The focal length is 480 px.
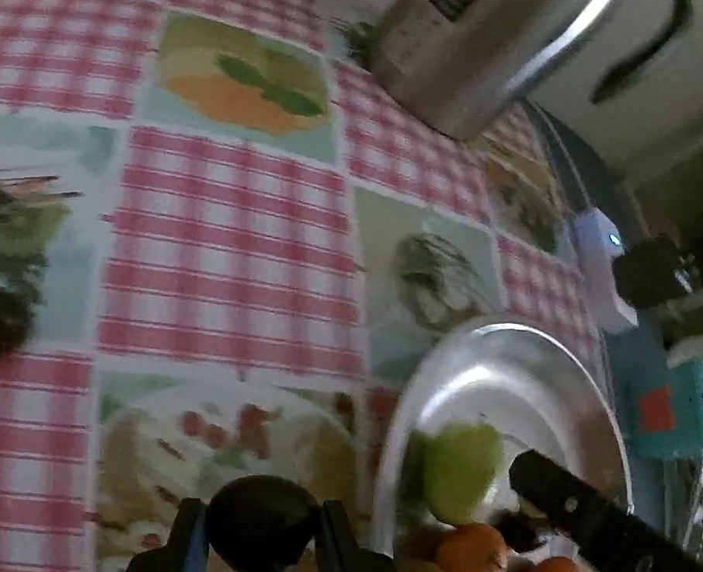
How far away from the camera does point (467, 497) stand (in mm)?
197

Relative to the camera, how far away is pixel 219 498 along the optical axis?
0.352 ft

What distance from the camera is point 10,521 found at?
11.9 centimetres

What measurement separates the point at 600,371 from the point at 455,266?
0.181 meters

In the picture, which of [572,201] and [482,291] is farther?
[572,201]

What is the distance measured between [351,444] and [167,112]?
19.3 cm

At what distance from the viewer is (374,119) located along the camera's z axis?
32.1cm

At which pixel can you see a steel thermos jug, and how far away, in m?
[496,18], 0.282 m

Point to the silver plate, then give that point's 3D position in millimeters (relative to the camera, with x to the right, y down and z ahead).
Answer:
[520,367], at (106, 45, 280)

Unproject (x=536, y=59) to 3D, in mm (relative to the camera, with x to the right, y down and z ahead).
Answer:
(141, -171, 307)

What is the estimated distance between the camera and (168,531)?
15.0 cm

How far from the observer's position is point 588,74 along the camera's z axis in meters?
0.504

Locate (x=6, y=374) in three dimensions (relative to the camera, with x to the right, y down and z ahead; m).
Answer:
(-0.126, 0.028, 0.140)

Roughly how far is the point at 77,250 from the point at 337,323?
0.409 feet

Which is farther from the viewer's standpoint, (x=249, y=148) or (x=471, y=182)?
(x=471, y=182)

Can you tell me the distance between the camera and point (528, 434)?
27.9cm

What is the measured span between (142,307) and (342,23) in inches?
12.62

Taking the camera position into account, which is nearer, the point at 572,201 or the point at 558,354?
the point at 558,354

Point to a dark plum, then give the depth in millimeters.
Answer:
(0, 322), 130 millimeters

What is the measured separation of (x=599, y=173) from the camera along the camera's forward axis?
1.906 ft
